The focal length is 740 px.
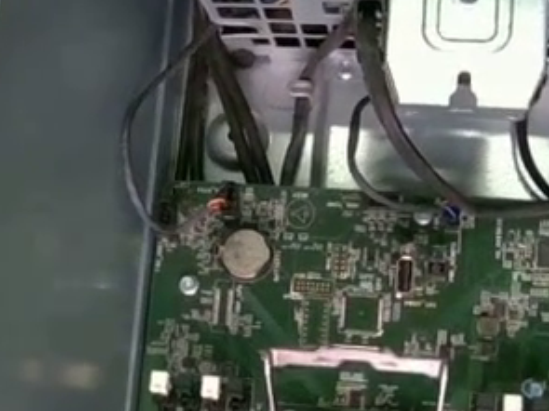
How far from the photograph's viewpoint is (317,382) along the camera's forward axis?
291mm

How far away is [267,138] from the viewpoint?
33.3 centimetres

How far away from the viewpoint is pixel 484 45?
0.737ft

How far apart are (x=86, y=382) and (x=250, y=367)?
0.069m

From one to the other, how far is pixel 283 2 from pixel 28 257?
0.139 meters

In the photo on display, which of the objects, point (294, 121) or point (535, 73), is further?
point (294, 121)

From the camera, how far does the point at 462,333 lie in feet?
0.938

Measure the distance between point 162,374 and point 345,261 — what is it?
0.279ft

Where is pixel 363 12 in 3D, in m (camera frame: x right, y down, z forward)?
(0.031, -0.065, 0.257)

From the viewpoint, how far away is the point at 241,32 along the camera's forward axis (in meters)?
0.316

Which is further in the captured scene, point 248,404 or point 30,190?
point 248,404

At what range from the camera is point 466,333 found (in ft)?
0.937

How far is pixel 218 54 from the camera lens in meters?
0.327

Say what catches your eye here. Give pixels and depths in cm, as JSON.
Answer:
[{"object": "cover", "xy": [354, 398], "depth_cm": 28.7}]

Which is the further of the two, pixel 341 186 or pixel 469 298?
pixel 341 186

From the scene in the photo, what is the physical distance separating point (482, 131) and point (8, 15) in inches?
7.74

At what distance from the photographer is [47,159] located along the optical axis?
0.732ft

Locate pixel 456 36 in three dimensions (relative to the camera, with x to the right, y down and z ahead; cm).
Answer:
(5.5, -5.1, 22.6)
